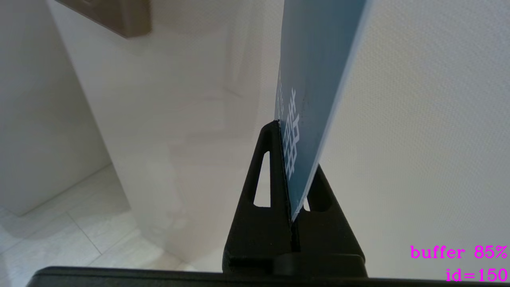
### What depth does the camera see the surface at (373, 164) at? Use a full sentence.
The camera's distance to the surface at (373, 164) comes out to 6.4 inches.

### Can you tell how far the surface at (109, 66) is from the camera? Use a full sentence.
From the lens, the surface at (109, 66) is about 9.2 inches away.

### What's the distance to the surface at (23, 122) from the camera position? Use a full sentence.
Looking through the camera, the surface at (23, 122) is about 24.3 inches away.

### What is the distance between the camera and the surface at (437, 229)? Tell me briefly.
The surface at (437, 229) is at a depth of 7.0 inches.

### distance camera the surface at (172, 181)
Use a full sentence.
The surface at (172, 181) lies at roughly 14.0 inches from the camera.

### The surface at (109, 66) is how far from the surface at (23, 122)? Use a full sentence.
As the crow flies, the surface at (23, 122) to the surface at (109, 66) is 22.7 inches.

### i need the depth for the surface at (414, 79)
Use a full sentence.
Measured from the camera, the surface at (414, 79) is 4.7 inches away.

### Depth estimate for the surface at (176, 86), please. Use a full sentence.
The surface at (176, 86) lies at roughly 8.2 inches from the camera.

